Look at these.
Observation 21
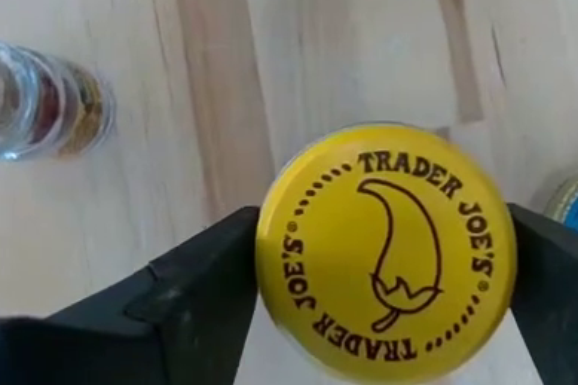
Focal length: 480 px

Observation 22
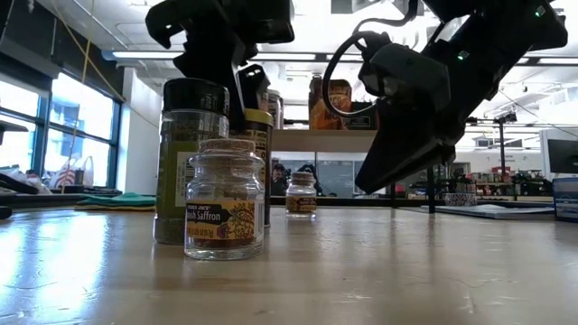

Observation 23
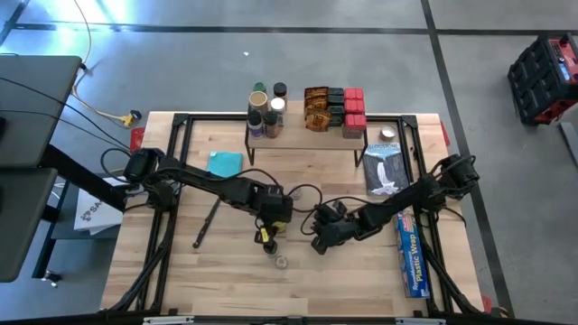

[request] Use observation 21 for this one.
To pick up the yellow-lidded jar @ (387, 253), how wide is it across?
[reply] Maybe 4.6 centimeters.
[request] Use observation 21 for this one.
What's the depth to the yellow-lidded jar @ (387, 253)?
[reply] That's 8.4 centimeters.
